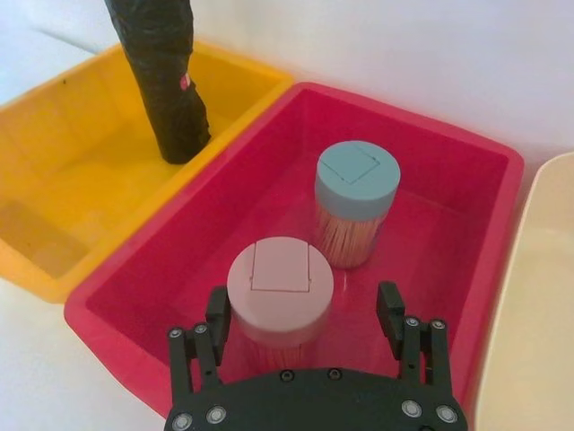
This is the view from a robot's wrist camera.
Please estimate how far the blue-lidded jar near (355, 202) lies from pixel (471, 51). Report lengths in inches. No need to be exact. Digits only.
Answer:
6
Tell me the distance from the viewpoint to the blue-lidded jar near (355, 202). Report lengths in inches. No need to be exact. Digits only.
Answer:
8
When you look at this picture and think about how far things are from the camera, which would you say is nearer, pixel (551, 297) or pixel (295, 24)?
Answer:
pixel (551, 297)
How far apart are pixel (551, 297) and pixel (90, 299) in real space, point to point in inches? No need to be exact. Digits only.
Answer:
12
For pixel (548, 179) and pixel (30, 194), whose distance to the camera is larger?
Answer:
pixel (30, 194)
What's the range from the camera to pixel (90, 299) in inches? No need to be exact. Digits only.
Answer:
8
